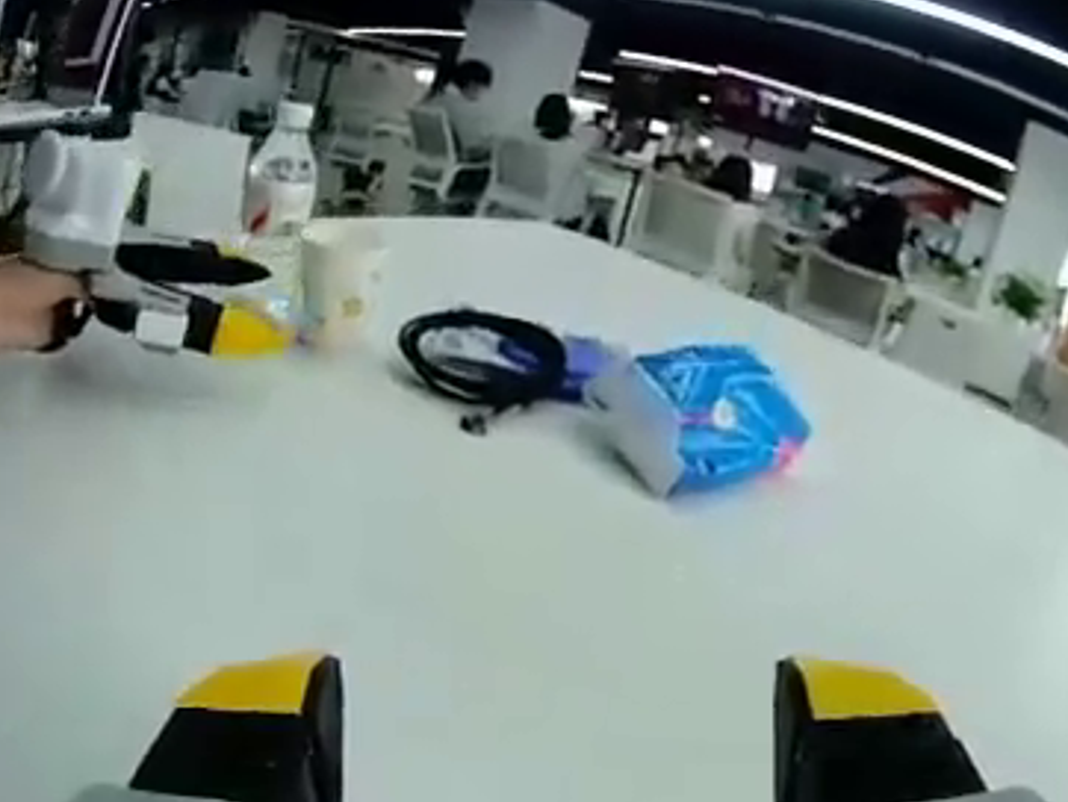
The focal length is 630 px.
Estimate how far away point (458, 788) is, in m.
0.177
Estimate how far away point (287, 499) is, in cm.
29.7
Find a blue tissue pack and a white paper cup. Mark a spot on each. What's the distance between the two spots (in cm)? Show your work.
Blue tissue pack: at (703, 420), depth ≈ 39.7 cm
White paper cup: at (343, 257), depth ≈ 43.6 cm
Gap across the image ≈ 27.7 cm
Depth gap = 43.6 - 39.7 = 3.9 cm
Straight-line distance = sqrt(gap across the image^2 + depth gap^2) = sqrt(27.7^2 + 3.9^2) = 28.0 cm
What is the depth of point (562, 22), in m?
4.876
